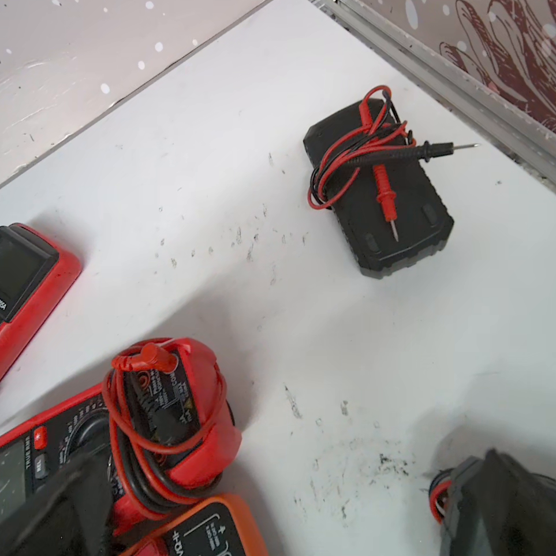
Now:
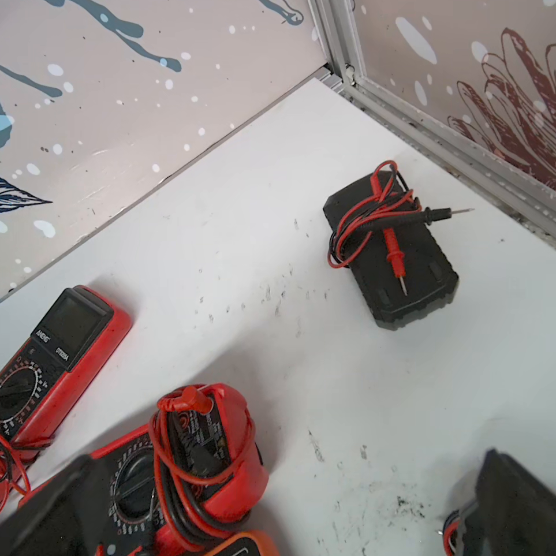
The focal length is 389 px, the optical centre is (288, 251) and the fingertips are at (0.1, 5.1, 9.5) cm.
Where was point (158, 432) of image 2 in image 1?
[113, 394]
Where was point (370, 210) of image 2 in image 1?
[359, 143]
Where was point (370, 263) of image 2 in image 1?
[357, 204]
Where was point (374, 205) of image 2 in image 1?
[363, 138]
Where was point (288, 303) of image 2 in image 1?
[262, 247]
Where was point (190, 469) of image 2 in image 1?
[152, 434]
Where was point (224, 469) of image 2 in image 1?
[192, 435]
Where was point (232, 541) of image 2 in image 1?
[201, 507]
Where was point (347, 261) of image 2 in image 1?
[330, 202]
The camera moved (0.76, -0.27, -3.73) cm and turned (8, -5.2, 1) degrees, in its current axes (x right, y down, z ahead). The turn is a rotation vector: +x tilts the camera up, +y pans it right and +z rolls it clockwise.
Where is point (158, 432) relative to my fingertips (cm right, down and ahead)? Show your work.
Match in image 1: (113, 394)
Lens distortion: small, but non-square pixels can throw off triangulation
Depth by eye ~ 24.8 cm
Right of the camera ~ -8.4 cm
Down from the camera ~ 10.8 cm
From the fingertips = (right, down, depth) - fingertips = (-8.4, 10.8, 24.8) - (0.1, 5.1, 9.5) = (-8.5, 5.7, 15.3) cm
Between the fingers? no
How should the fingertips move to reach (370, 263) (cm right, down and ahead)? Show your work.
Match in image 1: (357, 204)
Lens distortion: small
With the camera's turn undone = (357, 204) rotated by (-8, 5.2, -1) degrees = (393, 257)
Disparity in x = 393 - 370 = 23 px
Pixels from centre = 393 - 288 = 105 px
Depth = (focal length * move right - pixels from centre * move ahead) / disparity = (389 * 0.76 - 105 * (-3.73)) / 23 = (295.64 - (-391.65)) / 23 = 687.29 / 23 = 29.9 cm
Right of the camera = (x - centre x) * depth / focal length = (370 - 288) * 29.9 / 389 = 6.3 cm
Down from the camera = (y - centre y) * depth / focal length = (263 - 251) * 29.9 / 389 = 0.9 cm
From the fingertips = (right, down, depth) - fingertips = (6.3, 0.9, 29.9) - (0.1, 5.1, 9.5) = (6.2, -4.2, 20.4) cm
Between the fingers? no
